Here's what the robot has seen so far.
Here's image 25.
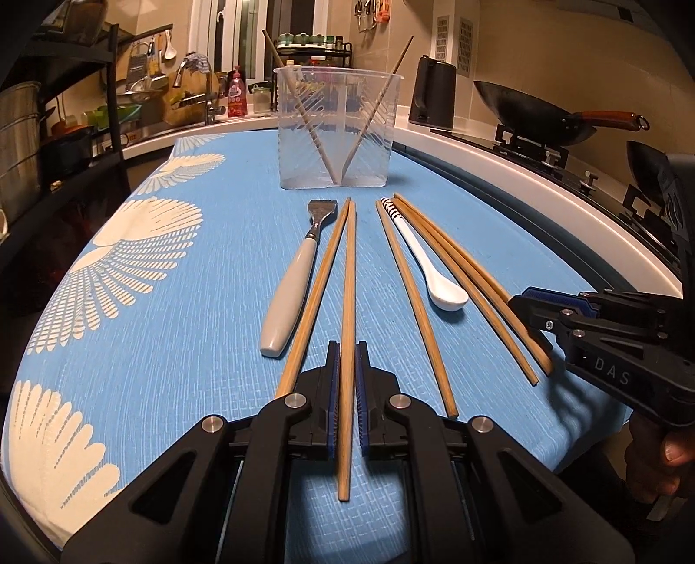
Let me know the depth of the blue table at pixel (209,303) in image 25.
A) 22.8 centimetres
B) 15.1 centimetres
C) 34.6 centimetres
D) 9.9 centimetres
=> B) 15.1 centimetres
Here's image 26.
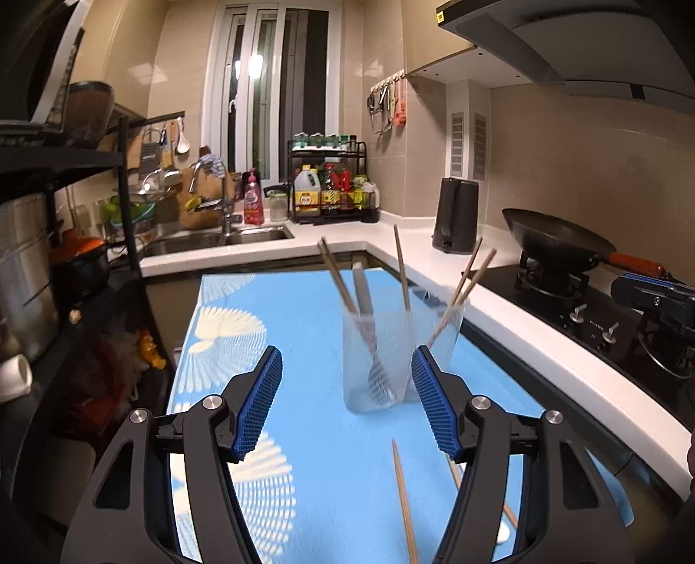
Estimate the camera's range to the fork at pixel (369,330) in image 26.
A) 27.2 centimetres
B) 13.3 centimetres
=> A) 27.2 centimetres
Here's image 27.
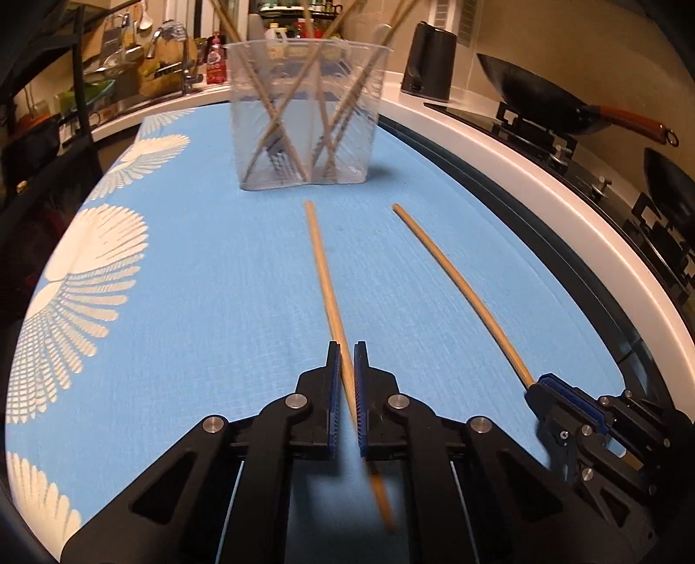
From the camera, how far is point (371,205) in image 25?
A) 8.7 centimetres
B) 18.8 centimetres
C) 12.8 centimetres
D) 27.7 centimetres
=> D) 27.7 centimetres
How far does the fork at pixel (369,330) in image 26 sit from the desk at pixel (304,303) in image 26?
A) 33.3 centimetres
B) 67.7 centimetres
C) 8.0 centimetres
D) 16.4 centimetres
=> A) 33.3 centimetres
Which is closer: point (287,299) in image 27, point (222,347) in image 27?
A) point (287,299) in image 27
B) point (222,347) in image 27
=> B) point (222,347) in image 27
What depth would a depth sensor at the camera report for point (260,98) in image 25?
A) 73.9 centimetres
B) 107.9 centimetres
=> B) 107.9 centimetres
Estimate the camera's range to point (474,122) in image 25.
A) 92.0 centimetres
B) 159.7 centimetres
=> A) 92.0 centimetres
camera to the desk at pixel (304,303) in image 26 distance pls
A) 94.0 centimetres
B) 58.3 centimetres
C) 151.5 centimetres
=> B) 58.3 centimetres
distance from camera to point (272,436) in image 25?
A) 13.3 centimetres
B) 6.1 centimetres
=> B) 6.1 centimetres
